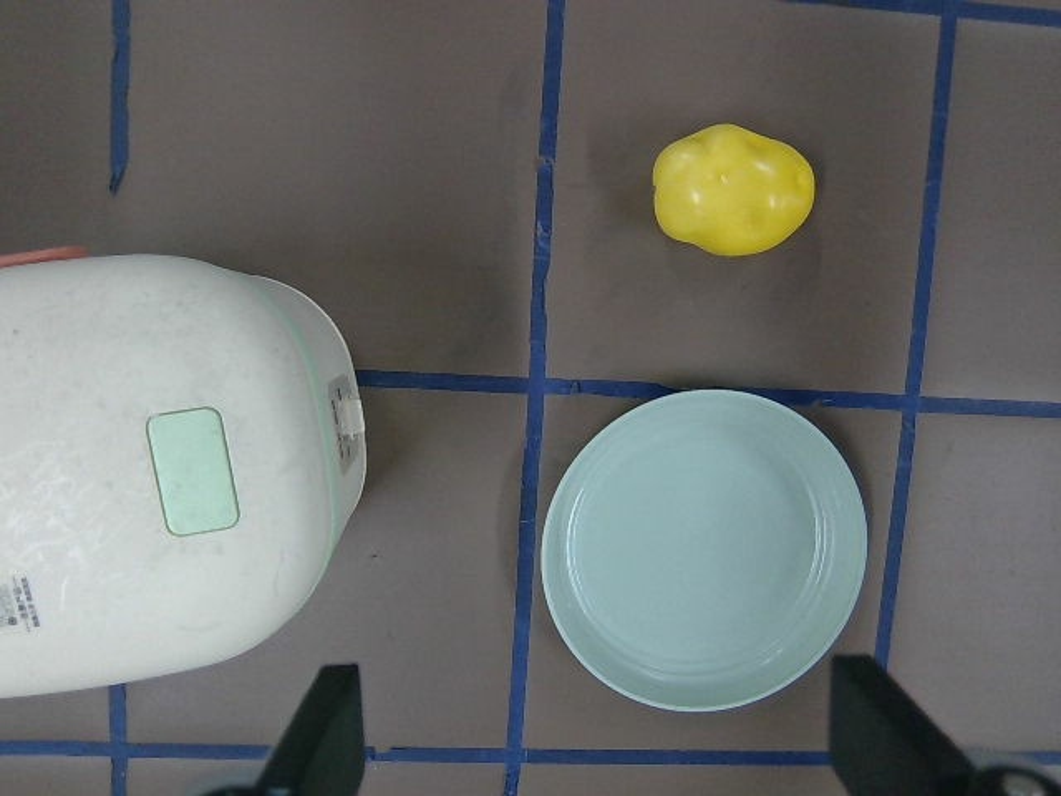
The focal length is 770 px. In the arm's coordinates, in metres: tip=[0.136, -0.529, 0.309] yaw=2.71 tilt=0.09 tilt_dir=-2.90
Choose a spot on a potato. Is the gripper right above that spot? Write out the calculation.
Potato: pixel (733, 193)
Going straight down, the gripper lands at: (518, 465)
Gap right in the image ≈ 0.117 m
Gap up in the image ≈ 0.153 m
Image right, in the arm's axes = (cos(yaw), sin(yaw)) = (cos(2.71), sin(2.71)) = (-0.908, 0.418)
Image up, in the arm's axes = (-sin(yaw), cos(yaw)) = (-0.418, -0.908)
Move = gap right × image right + gap up × image up = 0.117 × (-0.908, 0.418) + 0.153 × (-0.418, -0.908) = (-0.170, -0.090) m
Goal = tip + move = (0.136, -0.529) + (-0.170, -0.090) = (-0.034, -0.619) m
Distance to move = √((-0.170)² + (-0.090)²) = 0.192 m
Lined up (within 0.02 m)? 0.192 ≥ 0.02, so no
